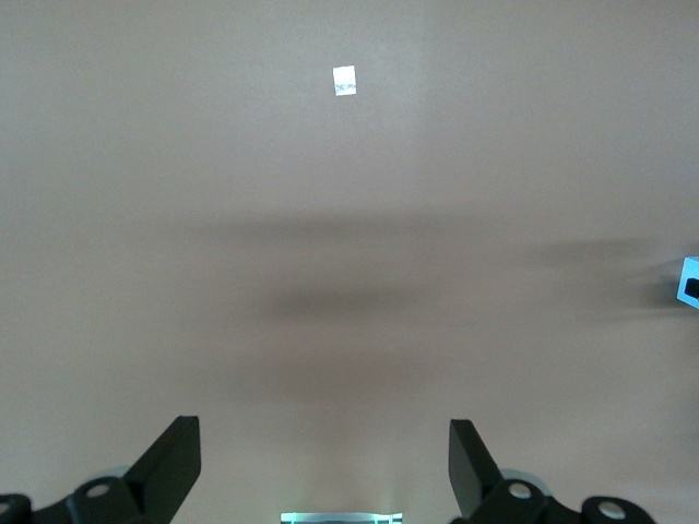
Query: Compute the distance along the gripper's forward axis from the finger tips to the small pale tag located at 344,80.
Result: about 33.8 centimeters
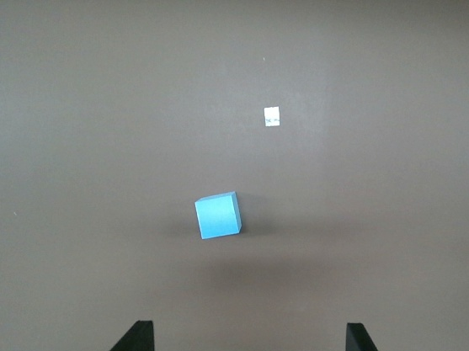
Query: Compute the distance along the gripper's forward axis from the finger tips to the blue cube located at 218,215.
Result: about 36.4 centimeters
